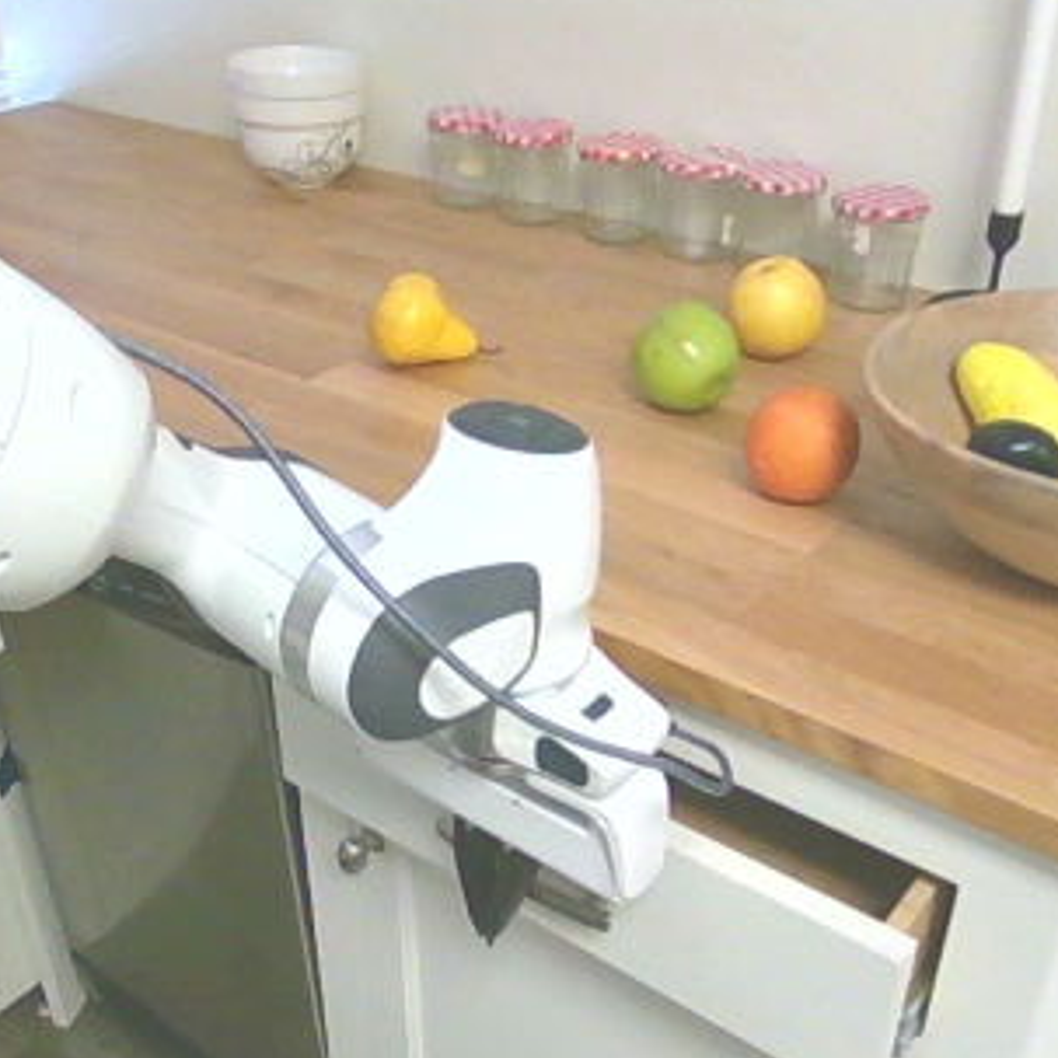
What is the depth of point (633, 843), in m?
0.68
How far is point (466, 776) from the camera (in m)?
0.75
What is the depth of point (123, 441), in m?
0.41
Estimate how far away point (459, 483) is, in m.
0.60
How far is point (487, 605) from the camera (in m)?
0.58
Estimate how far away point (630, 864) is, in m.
0.69
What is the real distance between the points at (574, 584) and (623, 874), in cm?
16.0
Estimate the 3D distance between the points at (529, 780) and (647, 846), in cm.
7.3
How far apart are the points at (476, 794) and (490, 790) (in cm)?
1.3
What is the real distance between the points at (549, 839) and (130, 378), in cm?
39.5
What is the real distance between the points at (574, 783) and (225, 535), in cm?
21.5
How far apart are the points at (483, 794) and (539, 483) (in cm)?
21.7
